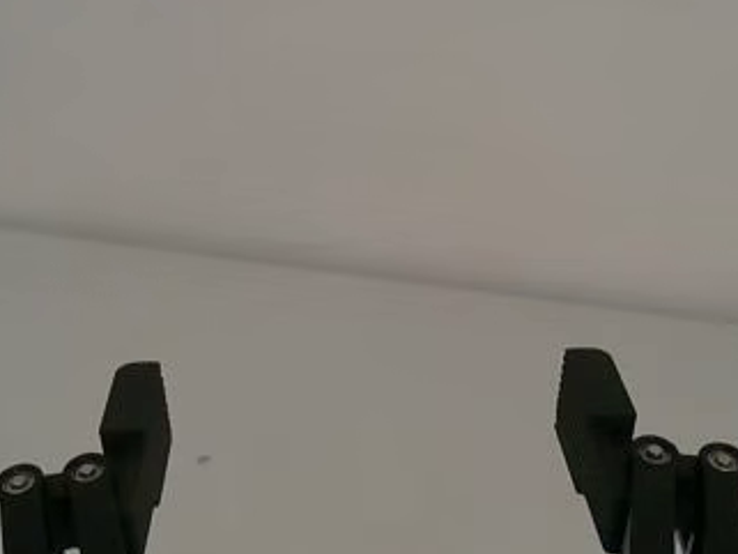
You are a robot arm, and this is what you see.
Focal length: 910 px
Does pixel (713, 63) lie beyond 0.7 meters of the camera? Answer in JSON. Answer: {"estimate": false}
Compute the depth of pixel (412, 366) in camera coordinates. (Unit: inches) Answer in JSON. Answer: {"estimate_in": 16.1}
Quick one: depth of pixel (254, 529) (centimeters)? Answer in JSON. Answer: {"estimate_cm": 33.2}
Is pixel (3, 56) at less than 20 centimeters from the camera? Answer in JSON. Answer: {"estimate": false}
